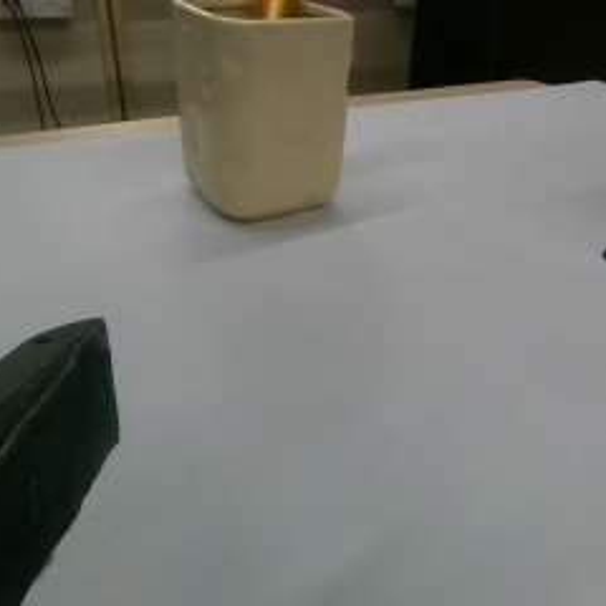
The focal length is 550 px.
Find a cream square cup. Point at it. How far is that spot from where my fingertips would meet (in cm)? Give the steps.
Where the fingertips would meet: at (363, 334), depth ≈ 11.2 cm
Cream square cup: at (263, 69), depth ≈ 26.9 cm
Ahead = object depth - fingertip depth = 26.9 - 11.2 = 15.7 cm
Right of the fingertips ≈ -3.4 cm
Down from the fingertips ≈ -12.2 cm
Total distance = √(ahead² + right² + down²) = √(15.7² + (-3.4)² + (-12.2)²) = 20.2 cm
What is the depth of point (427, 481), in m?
0.182
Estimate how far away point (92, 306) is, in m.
0.248
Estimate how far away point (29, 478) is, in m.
0.066
